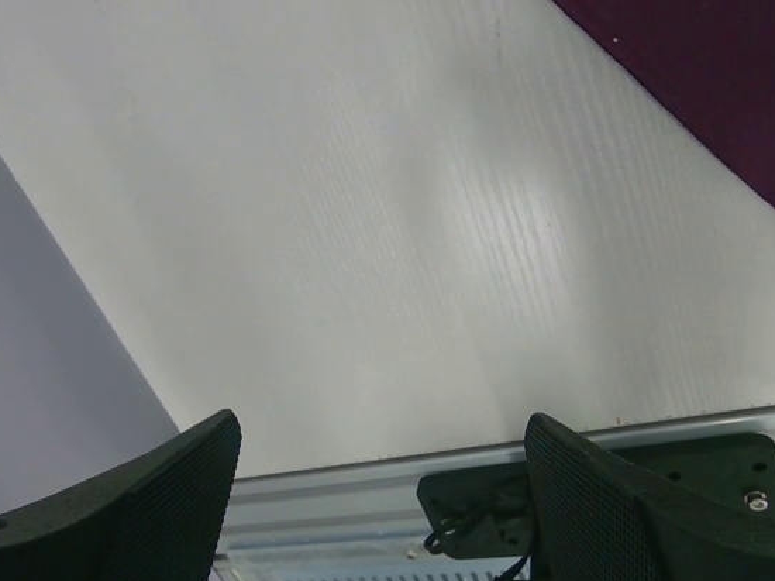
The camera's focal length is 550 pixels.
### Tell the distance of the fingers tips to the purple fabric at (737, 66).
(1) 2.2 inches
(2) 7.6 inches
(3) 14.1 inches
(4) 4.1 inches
2

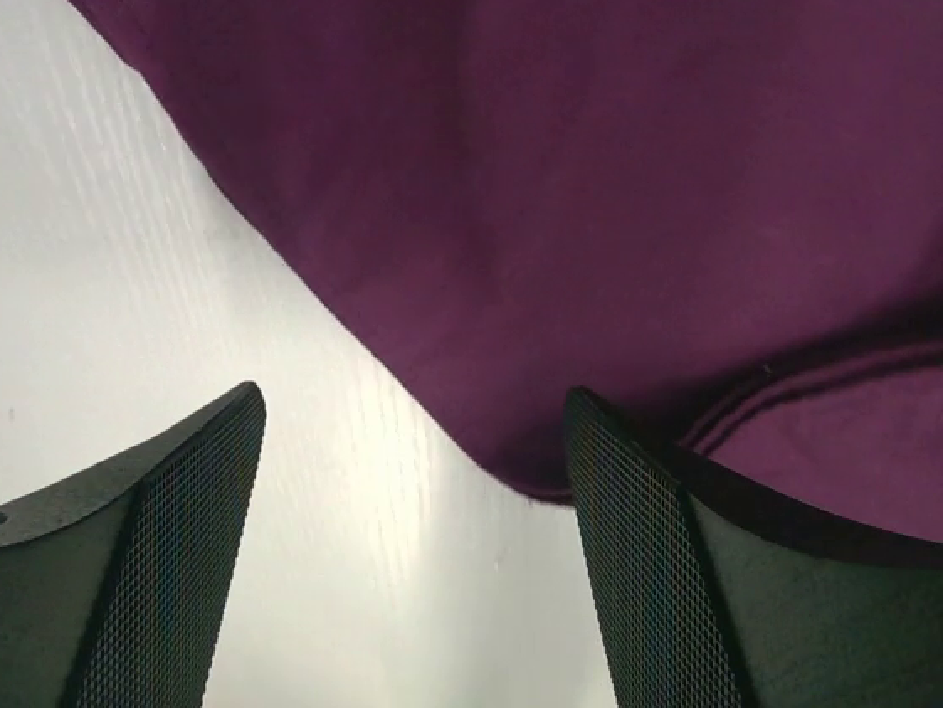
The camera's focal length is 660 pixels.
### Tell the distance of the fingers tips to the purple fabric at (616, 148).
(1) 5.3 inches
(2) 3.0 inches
2

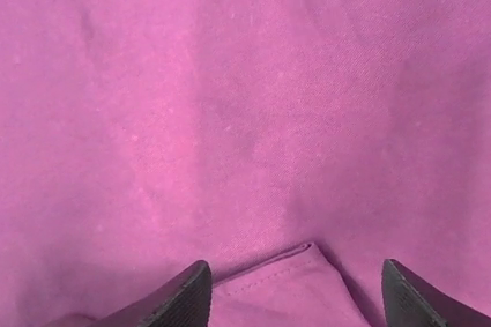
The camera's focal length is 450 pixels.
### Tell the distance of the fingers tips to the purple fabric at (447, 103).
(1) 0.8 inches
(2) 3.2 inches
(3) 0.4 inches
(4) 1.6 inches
2

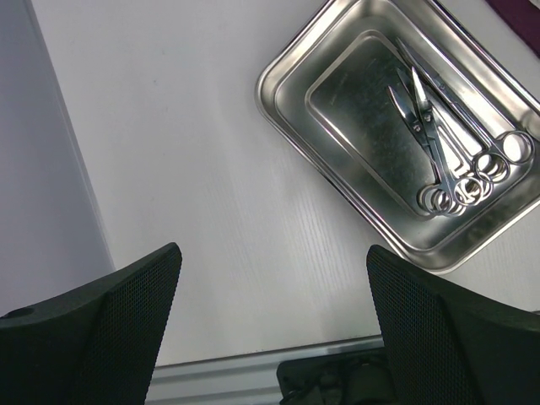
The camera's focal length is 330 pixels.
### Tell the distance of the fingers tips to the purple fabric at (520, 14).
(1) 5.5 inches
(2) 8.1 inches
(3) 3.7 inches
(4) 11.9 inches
4

